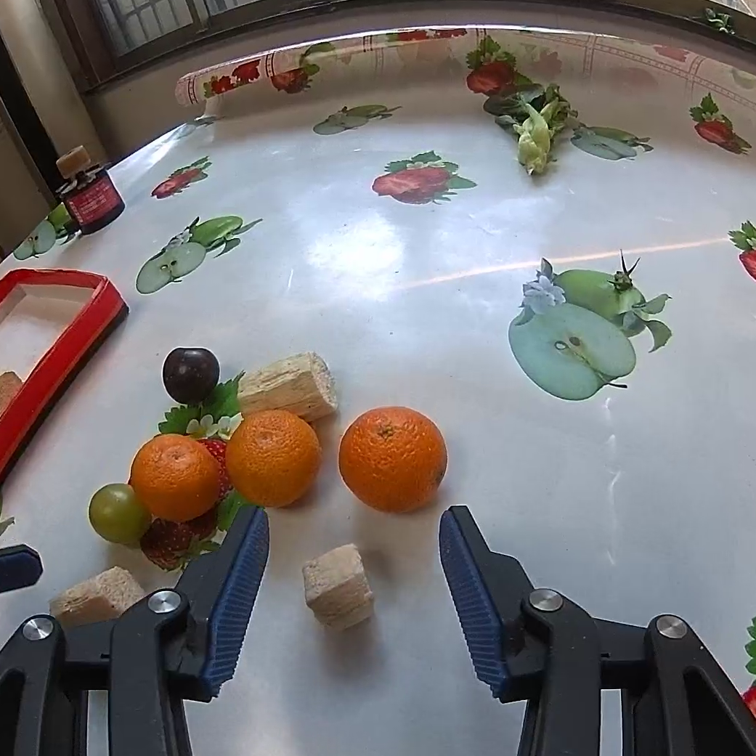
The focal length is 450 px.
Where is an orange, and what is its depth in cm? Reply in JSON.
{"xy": [394, 456], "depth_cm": 14.0}
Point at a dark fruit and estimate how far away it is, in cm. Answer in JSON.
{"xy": [188, 367], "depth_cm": 19.4}
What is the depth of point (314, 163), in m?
0.354
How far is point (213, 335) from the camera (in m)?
0.236
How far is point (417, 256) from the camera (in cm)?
24.0
